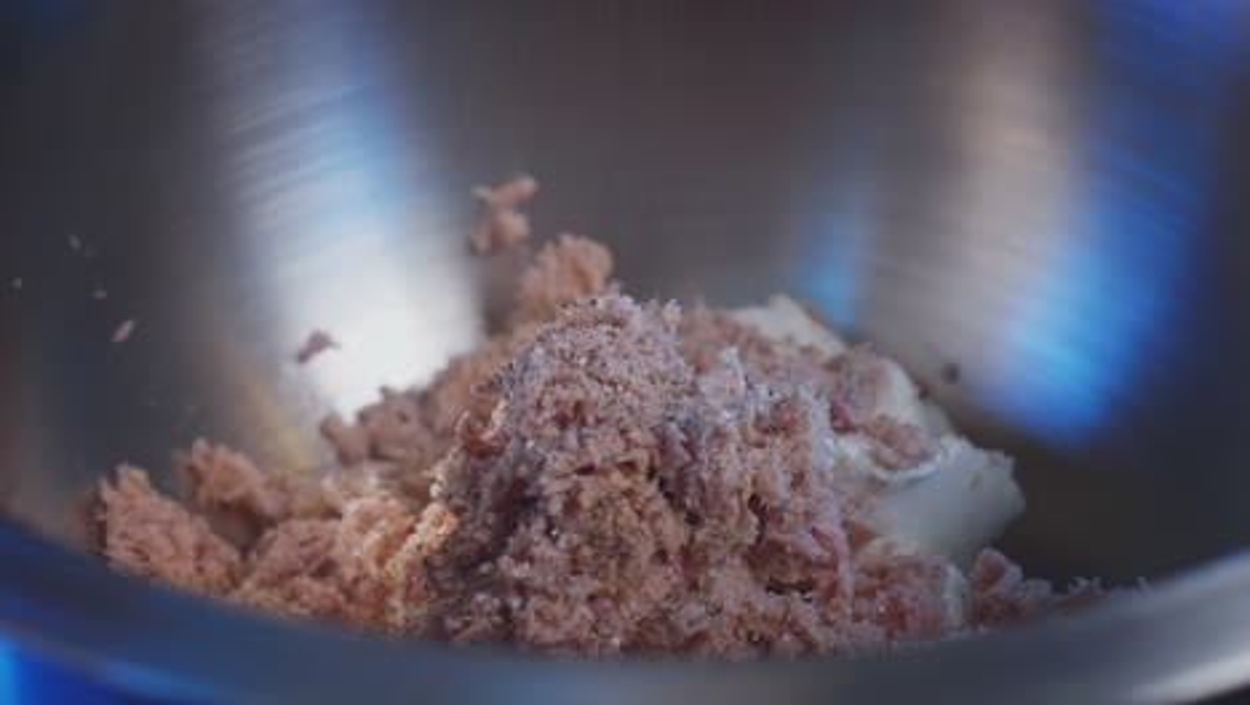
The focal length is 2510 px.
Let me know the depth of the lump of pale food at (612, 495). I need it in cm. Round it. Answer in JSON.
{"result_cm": 31}

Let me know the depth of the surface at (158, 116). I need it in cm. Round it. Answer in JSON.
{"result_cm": 37}

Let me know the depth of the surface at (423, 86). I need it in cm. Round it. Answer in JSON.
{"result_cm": 39}

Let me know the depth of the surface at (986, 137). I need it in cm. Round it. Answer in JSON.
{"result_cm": 40}

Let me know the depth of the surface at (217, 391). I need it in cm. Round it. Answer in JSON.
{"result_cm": 38}

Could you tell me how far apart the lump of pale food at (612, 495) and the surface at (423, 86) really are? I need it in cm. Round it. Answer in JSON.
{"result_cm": 11}

